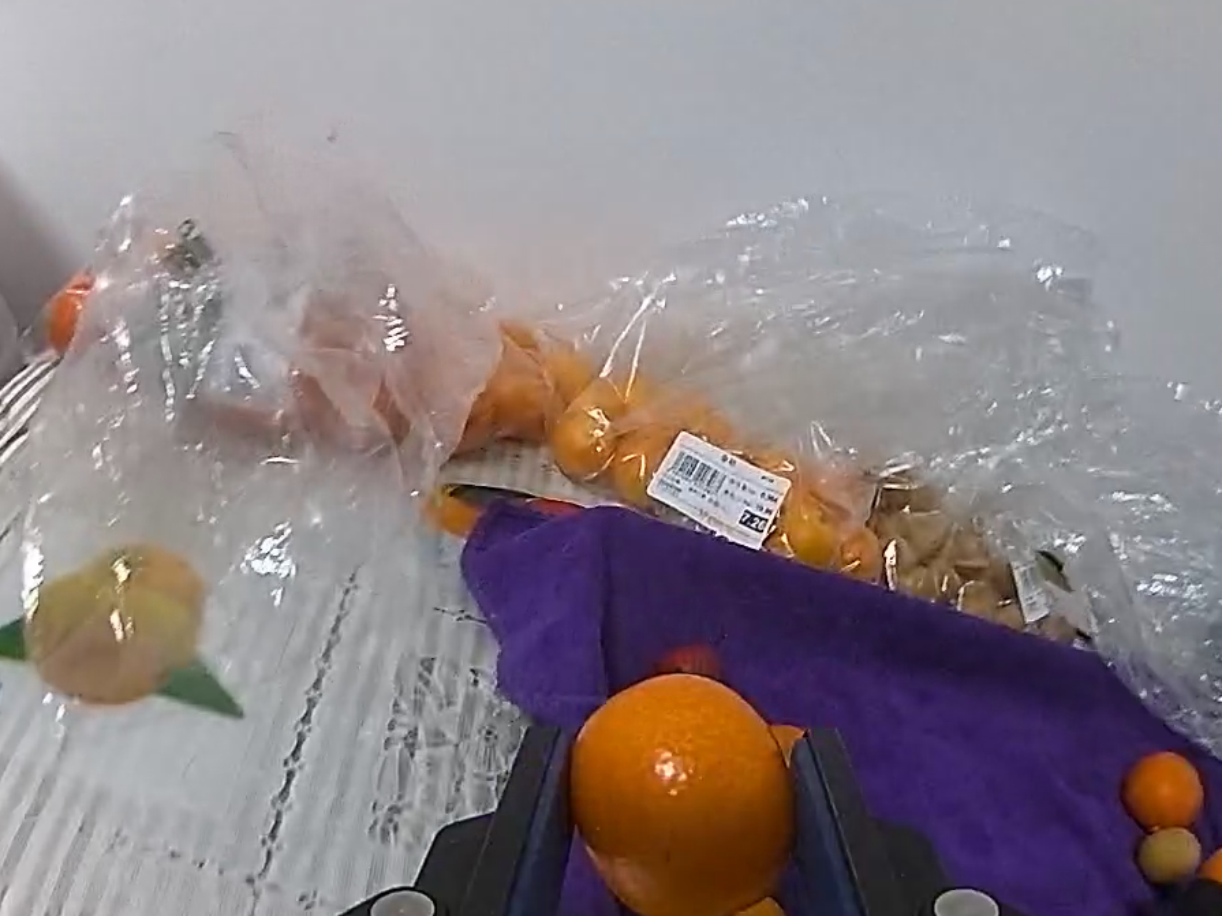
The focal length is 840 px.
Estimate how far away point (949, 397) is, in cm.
42.7
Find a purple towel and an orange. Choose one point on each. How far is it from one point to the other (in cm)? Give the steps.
Purple towel: at (993, 739), depth ~ 34.2 cm
Orange: at (681, 788), depth ~ 10.5 cm
Difference in the image plane ~ 14.7 cm
Depth difference = 34.2 - 10.5 = 23.7 cm
Total distance = sqrt(difference in the image plane**2 + depth difference**2) = sqrt(14.7**2 + 23.7**2) = 27.9 cm
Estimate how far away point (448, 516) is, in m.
0.324
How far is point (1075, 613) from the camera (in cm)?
38.0
